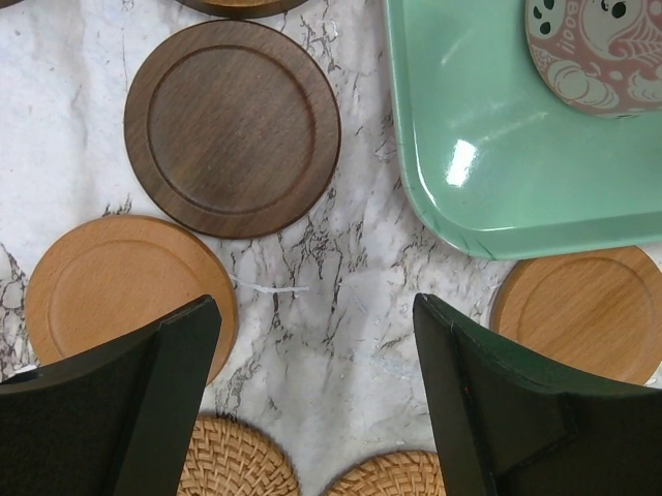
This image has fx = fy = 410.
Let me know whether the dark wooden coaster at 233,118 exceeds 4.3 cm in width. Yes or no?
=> Yes
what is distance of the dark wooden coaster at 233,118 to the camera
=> Close to 16.9 cm.
